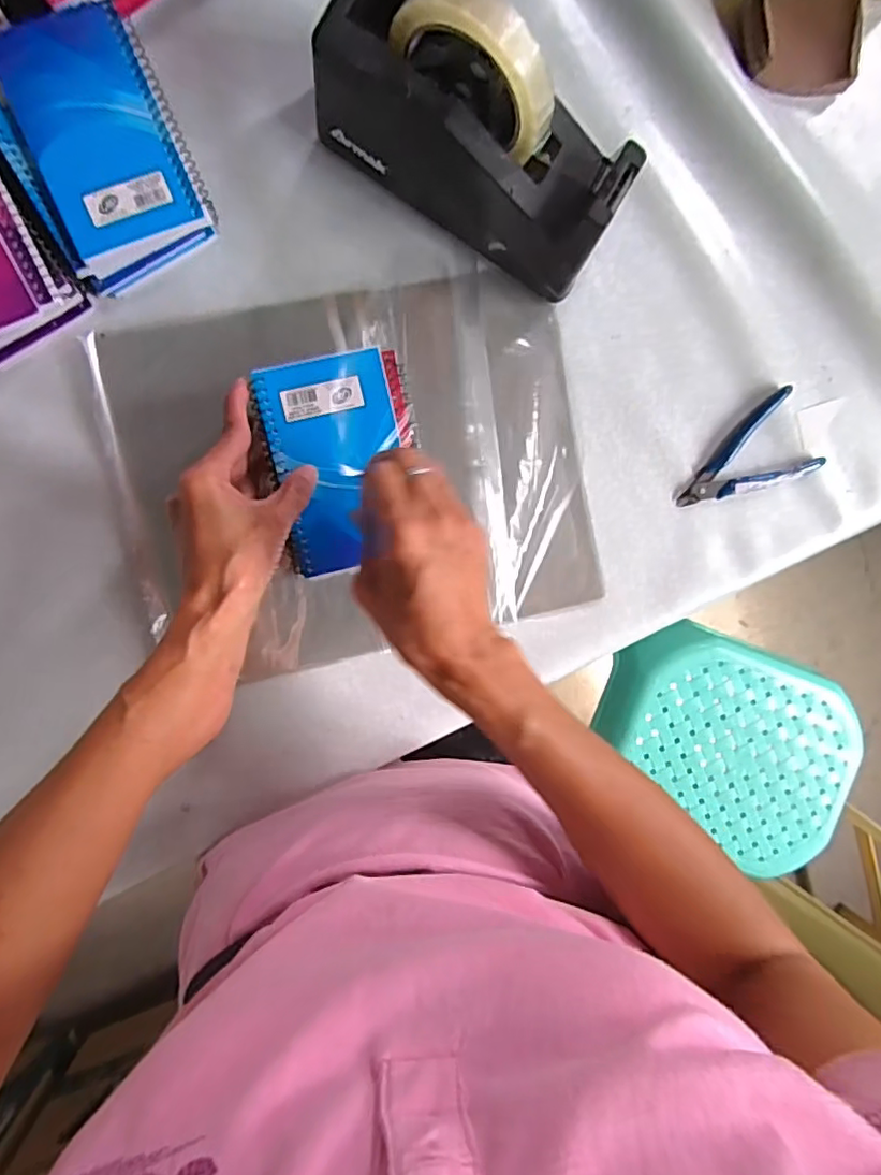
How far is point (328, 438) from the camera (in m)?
0.405
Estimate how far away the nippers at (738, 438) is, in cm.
50.4
